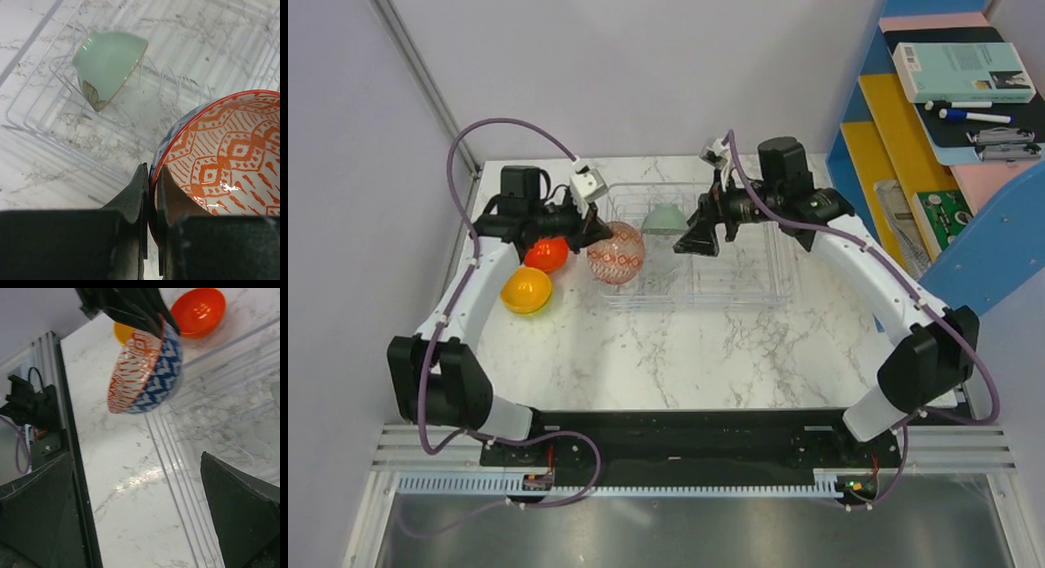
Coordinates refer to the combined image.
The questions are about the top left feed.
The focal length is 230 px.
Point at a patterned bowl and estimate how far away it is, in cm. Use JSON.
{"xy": [241, 152], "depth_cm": 17.0}
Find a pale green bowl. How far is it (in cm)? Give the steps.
Position in the image: (107, 67)
Endpoints: (82, 91), (126, 32)
Size in pixels = √((126 − 82)² + (91 − 32)²) = 74 px
Actual size ≈ 9.2 cm
Distance = focal length × actual size ÷ size in pixels = 230 × 9.2 ÷ 74 = 28.6 cm
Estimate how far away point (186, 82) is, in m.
0.393
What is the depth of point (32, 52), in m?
0.406
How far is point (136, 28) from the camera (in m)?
0.416
